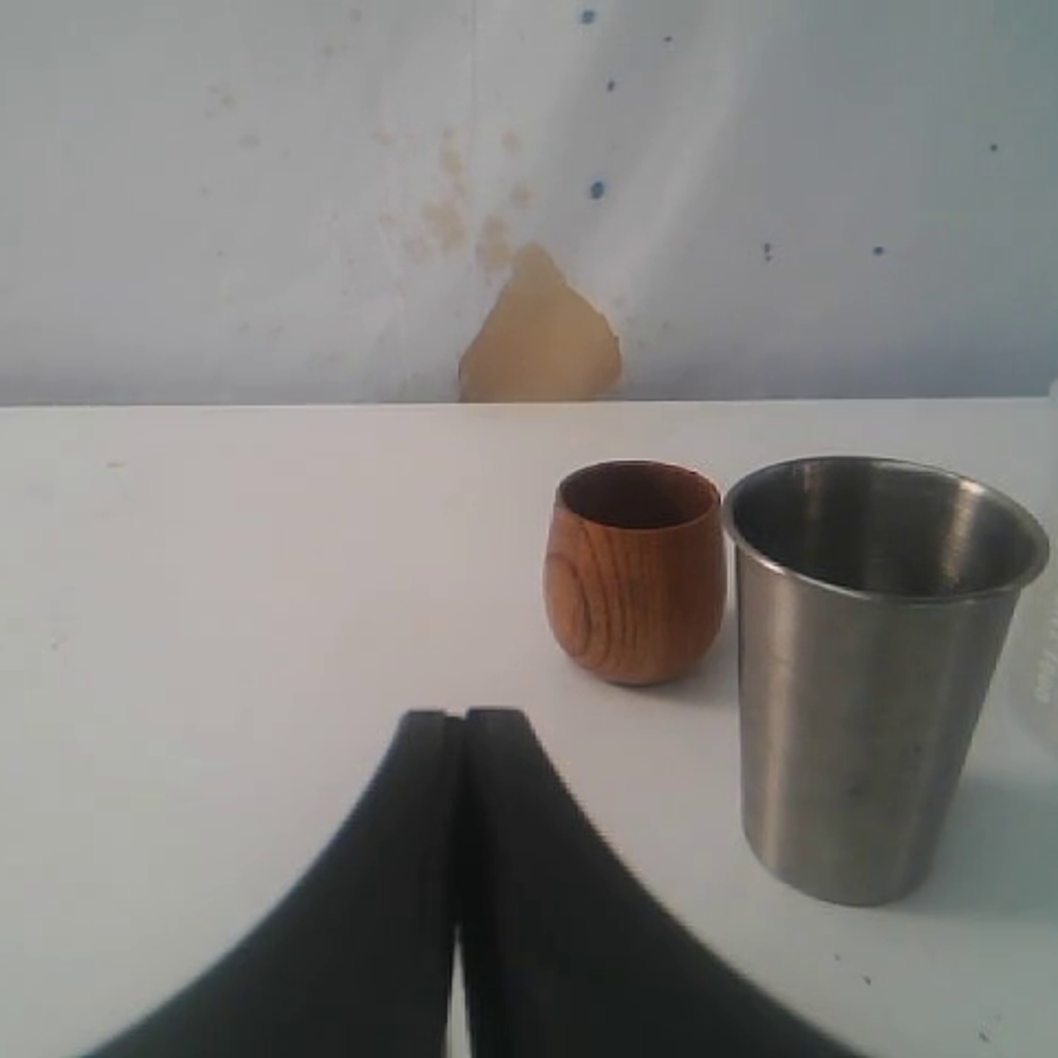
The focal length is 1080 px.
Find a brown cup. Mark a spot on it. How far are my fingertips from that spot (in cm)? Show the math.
Where the fingertips would meet: at (459, 769), depth ≈ 12.0 cm
Brown cup: at (635, 567), depth ≈ 40.5 cm
Ahead = object depth - fingertip depth = 40.5 - 12.0 = 28.5 cm
Right of the fingertips ≈ 7.0 cm
Down from the fingertips ≈ 0.1 cm
Straight-line distance = √(ahead² + right² + down²) = √(28.5² + 7.0² + 0.1²) = 29.3 cm
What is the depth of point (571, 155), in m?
0.678
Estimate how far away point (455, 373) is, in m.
0.748
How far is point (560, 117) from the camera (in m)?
0.669
